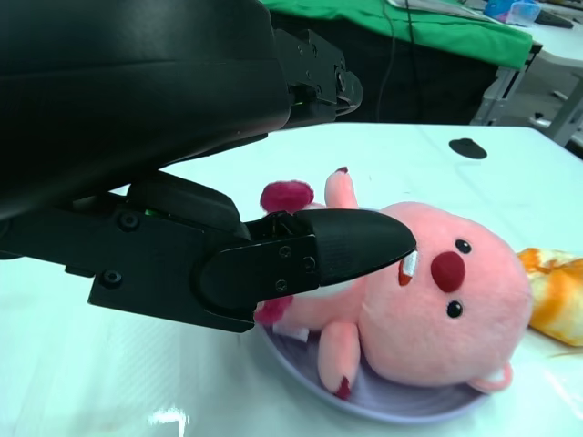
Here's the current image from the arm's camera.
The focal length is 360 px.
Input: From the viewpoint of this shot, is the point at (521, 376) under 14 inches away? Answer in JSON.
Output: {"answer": true}
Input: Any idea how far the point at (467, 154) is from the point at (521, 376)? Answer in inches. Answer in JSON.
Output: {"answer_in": 14.6}
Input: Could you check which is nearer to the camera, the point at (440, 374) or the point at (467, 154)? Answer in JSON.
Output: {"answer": "point at (440, 374)"}
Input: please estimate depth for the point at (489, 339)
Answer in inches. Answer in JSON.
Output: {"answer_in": 8.0}
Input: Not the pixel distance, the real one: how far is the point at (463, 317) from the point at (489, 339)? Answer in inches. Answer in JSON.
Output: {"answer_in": 0.8}
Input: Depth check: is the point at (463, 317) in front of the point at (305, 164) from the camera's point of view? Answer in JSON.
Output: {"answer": true}
